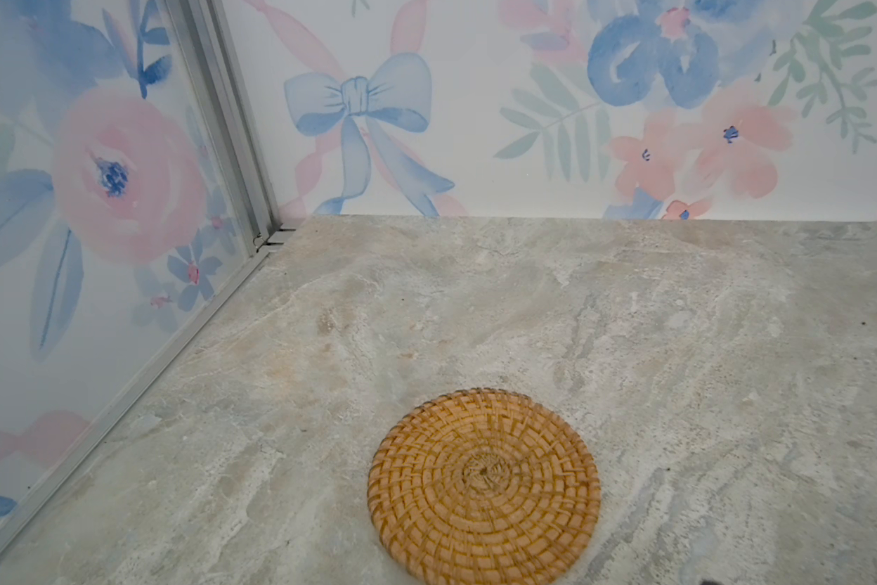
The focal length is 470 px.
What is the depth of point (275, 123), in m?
0.456
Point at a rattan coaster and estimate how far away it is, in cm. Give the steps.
Position in the image: (483, 476)
Edge pixels: (406, 416), (562, 572)
Apparent size = √((562 − 406)² + (572 − 416)²) = 221 px
Actual size ≈ 10.1 cm
Depth = focal length × actual size / apparent size = 470 × 10.1 / 221 = 21.5 cm
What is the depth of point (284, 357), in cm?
30.1
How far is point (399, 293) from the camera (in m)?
0.347
